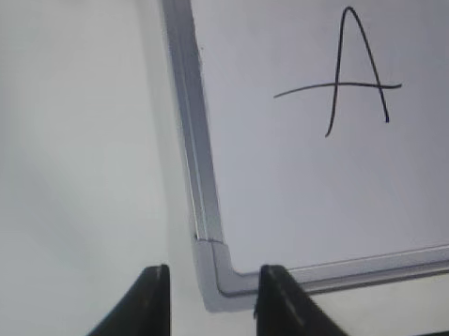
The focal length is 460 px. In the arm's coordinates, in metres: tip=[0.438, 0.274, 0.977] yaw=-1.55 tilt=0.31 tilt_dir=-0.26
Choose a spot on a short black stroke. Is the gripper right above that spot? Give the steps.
Short black stroke: pixel (348, 9)
Where the gripper would land: (187, 212)
Gap right in the image ≈ 0.101 m
Gap up in the image ≈ 0.128 m
Image right, in the arm's axes = (cos(yaw), sin(yaw)) = (cos(-1.55), sin(-1.55)) = (0.021, -1.000)
Image up, in the arm's axes = (-sin(yaw), cos(yaw)) = (1.000, 0.021)
Move = gap right × image right + gap up × image up = 0.101 × (0.021, -1.000) + 0.128 × (1.000, 0.021) = (0.130, -0.098) m
Target = tip + move = (0.438, 0.274) + (0.130, -0.098) = (0.568, 0.176) m
Length of the move = √(0.130² + (-0.098)²) = 0.163 m
Lined up (within 0.02 m)? 0.163 ≥ 0.02, so no
